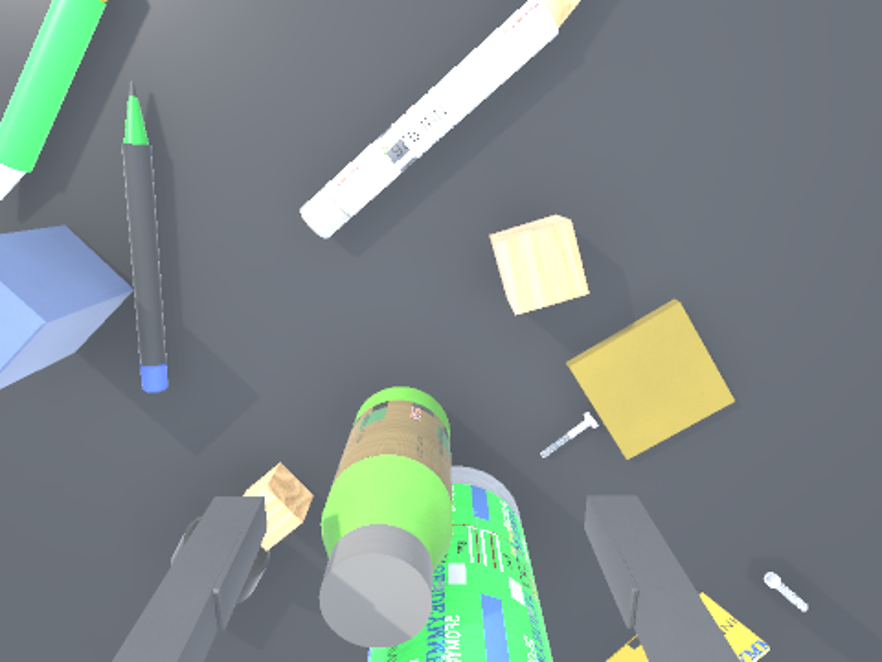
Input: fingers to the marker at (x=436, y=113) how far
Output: Something like 13cm.
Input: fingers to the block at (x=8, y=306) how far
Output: Something like 15cm.
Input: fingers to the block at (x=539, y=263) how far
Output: Something like 10cm.
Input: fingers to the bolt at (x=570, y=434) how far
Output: Something like 11cm.
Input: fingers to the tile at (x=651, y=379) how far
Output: Something like 13cm.
